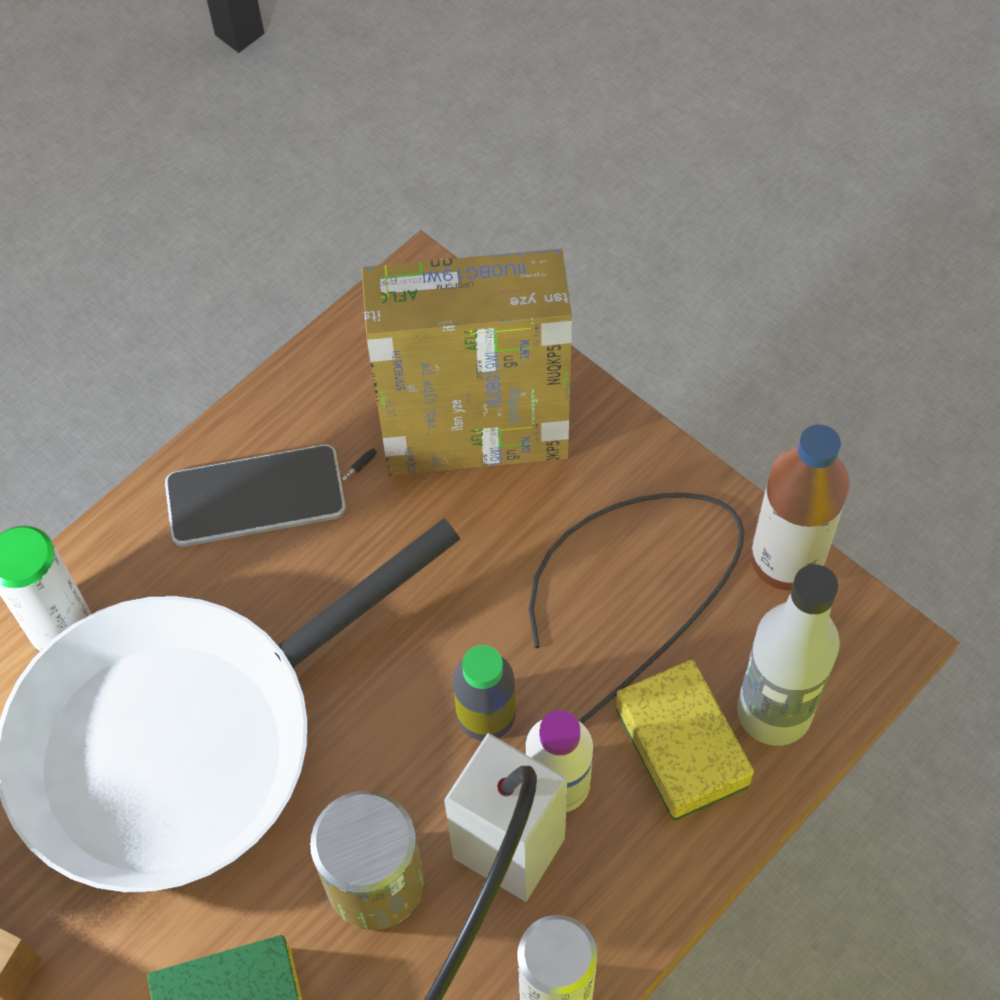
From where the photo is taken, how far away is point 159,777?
4.391 feet

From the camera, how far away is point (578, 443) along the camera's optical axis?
148.0 cm

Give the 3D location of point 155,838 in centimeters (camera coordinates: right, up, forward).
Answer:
(-26.5, -26.1, 131.5)

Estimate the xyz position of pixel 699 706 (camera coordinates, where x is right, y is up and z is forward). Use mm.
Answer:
(155, -160, 1325)

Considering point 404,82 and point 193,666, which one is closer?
point 193,666

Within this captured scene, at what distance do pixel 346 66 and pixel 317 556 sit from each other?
1.406 meters

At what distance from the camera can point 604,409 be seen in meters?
1.496

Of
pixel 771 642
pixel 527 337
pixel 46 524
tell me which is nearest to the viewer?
pixel 771 642

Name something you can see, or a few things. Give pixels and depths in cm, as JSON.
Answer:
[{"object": "bottle", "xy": [484, 693], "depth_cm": 128.2}]

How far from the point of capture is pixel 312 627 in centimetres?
134.7

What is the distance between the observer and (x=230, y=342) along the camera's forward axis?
2.398 metres

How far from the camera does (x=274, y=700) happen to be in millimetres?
1359

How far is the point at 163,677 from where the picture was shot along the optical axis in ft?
4.524

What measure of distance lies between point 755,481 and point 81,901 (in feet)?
4.015

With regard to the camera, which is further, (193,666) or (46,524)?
(46,524)

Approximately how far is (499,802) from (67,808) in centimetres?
36.9

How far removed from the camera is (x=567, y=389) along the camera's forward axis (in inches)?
54.09

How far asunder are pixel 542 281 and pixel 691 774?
392mm
